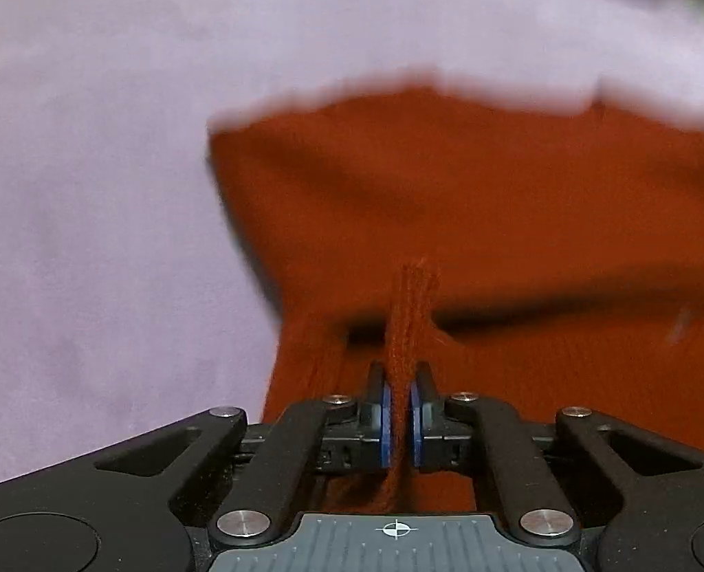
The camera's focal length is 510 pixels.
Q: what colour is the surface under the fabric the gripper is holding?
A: pale lilac
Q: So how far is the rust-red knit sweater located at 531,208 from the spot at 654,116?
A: 21.6 cm.
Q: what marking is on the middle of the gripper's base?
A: there's a small white and black circle with a cross through it.
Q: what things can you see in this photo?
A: a knit garment, a gripper and a pale sheet
